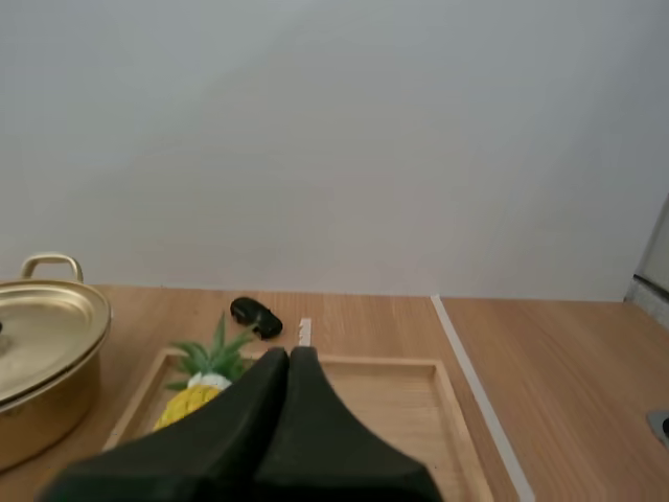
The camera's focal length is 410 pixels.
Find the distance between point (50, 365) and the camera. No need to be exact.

0.28 m.

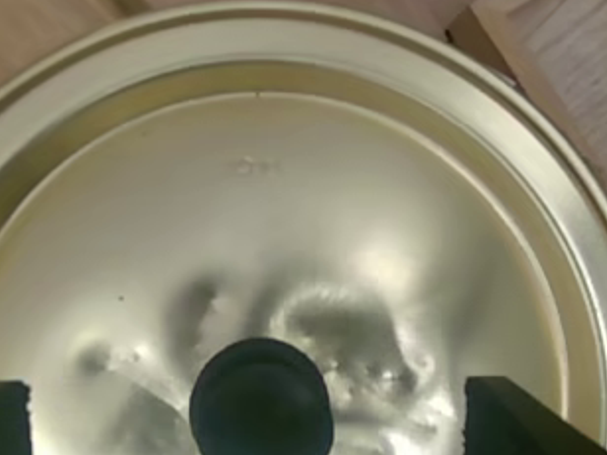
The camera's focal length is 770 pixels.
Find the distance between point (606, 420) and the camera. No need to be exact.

0.17 m.

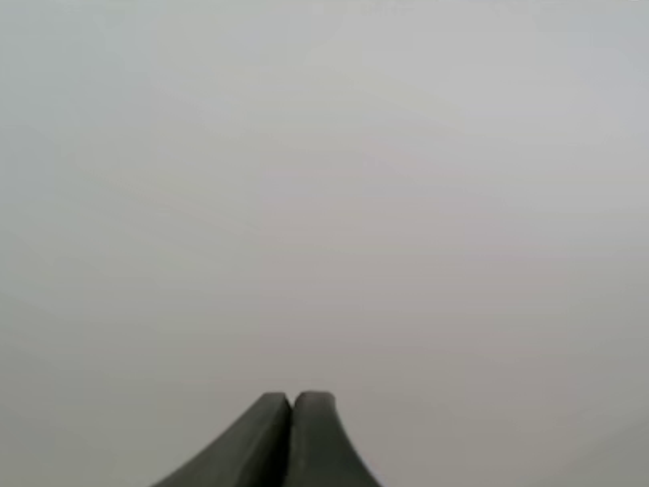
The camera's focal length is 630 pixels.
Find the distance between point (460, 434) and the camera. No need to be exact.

0.54 m.

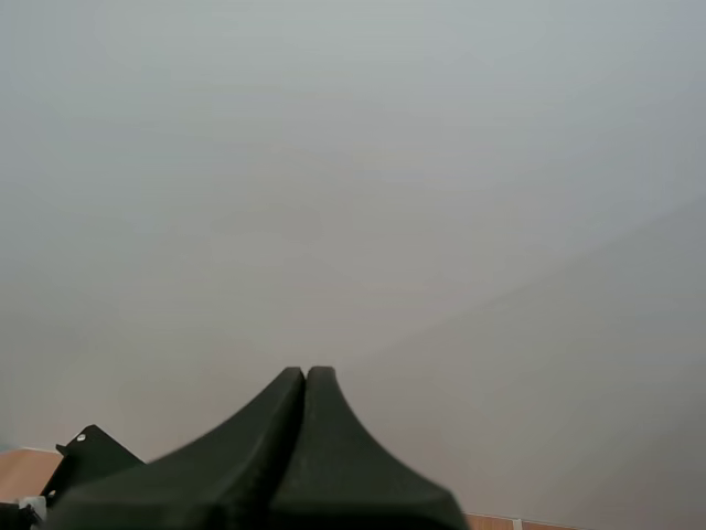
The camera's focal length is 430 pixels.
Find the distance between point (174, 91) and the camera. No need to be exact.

0.35 m.

